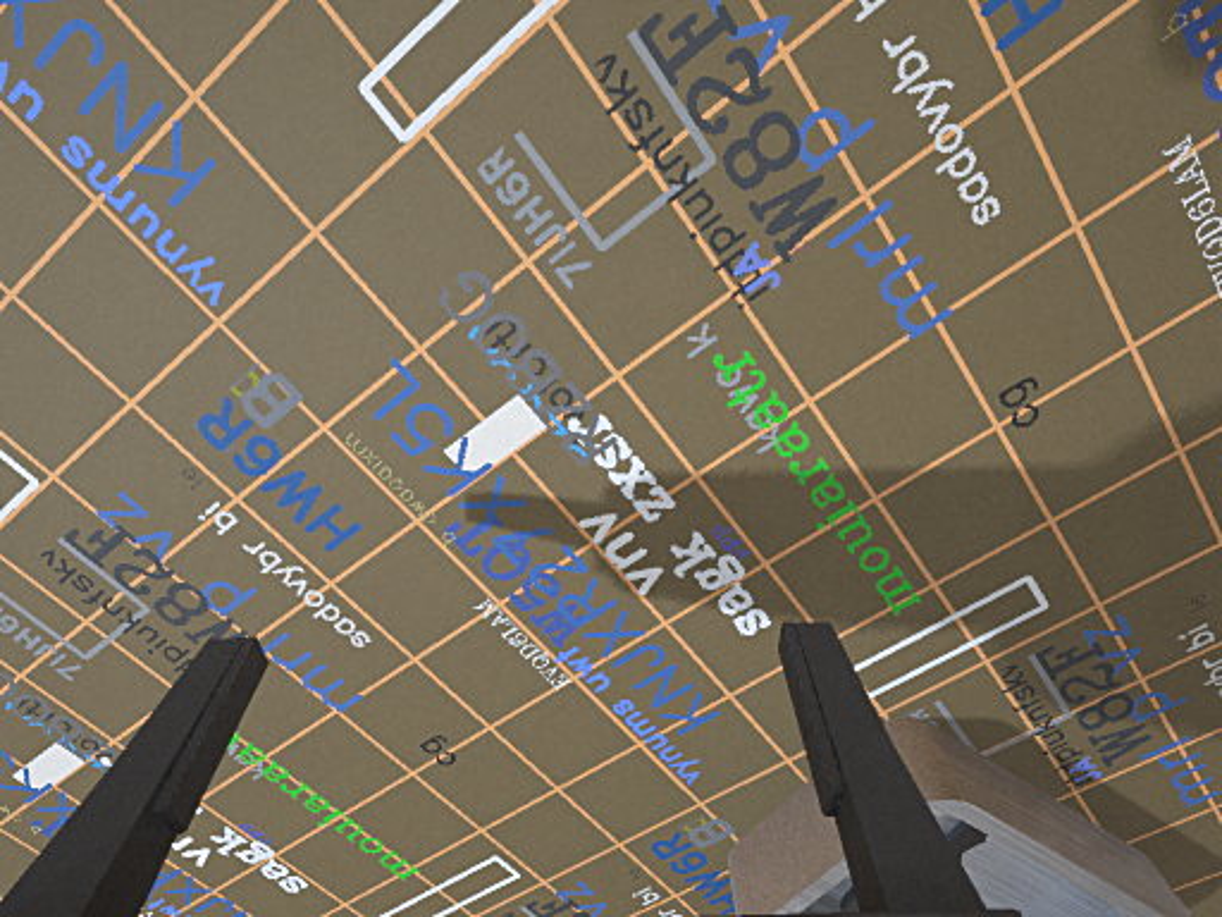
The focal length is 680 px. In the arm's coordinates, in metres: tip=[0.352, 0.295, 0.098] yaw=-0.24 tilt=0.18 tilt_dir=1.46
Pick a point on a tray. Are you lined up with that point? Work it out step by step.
Tray: pixel (982, 796)
Where the gripper would land: (547, 512)
Offset right in the picture ≈ 0.094 m
Offset up in the picture ≈ -0.064 m
Picture right, in the arm's axes = (cos(yaw), sin(yaw)) = (cos(-0.24), sin(-0.24)) = (0.971, -0.238)
Picture up, in the arm's axes = (-sin(yaw), cos(yaw)) = (0.238, 0.971)
Move = offset right × picture right + offset up × picture up = 0.094 × (0.971, -0.238) + (-0.064) × (0.238, 0.971) = (0.076, -0.085) m
New position = tip + move = (0.352, 0.295) + (0.076, -0.085) = (0.428, 0.210) m
Distance to move = √(0.076² + (-0.085)²) = 0.114 m
Lined up (within 0.02 m)? 0.114 ≥ 0.02, so no
